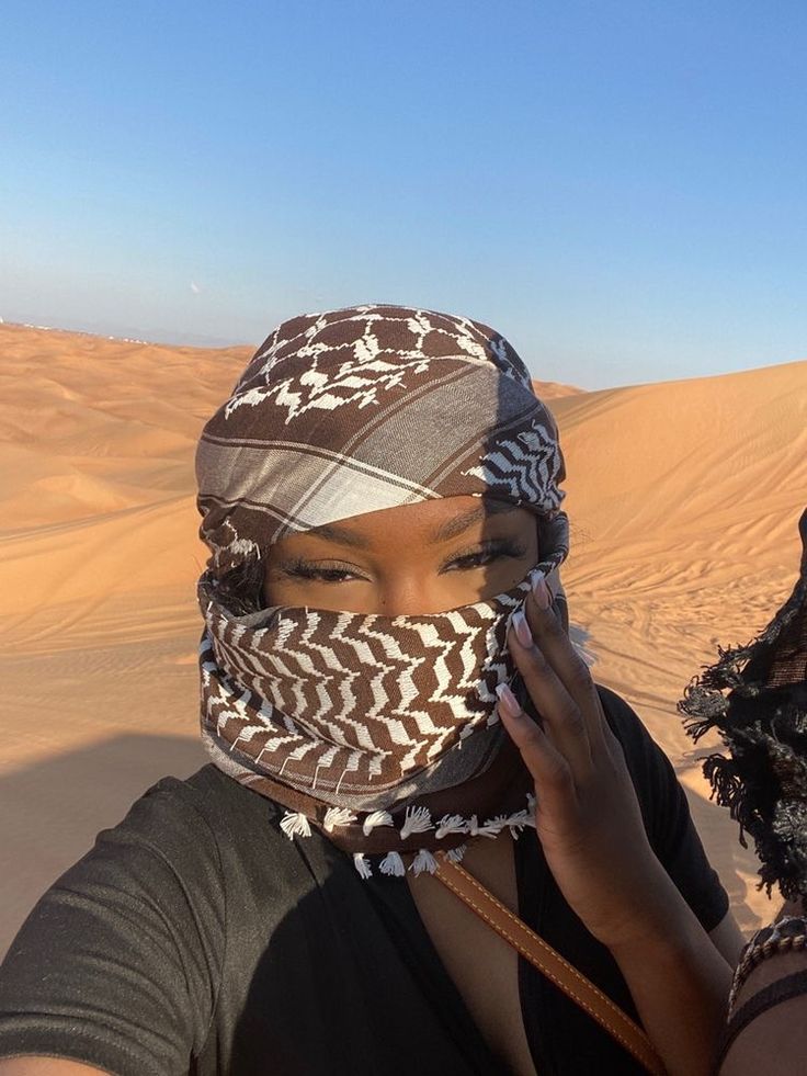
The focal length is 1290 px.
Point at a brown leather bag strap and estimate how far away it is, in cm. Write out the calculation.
Pixel: (550, 963)
Endpoints: (439, 860), (665, 1071)
Size in the image = sqrt((665 - 439)^2 + (1071 - 860)^2) = 309 px
True size: about 18.4 cm
Distance from the camera = focal length * true size / size in the image = 1290 * 18.4 / 309 = 76.8 cm
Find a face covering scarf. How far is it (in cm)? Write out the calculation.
Pixel: (372, 675)
Endpoints: (367, 872), (376, 306)
Size in the image = sqrt((376 - 367)^2 + (872 - 306)^2) = 566 px
True size: about 36.1 cm
Distance from the camera = focal length * true size / size in the image = 1290 * 36.1 / 566 = 82.3 cm
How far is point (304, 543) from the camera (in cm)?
81.9
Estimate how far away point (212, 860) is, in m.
0.765
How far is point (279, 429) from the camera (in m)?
0.832
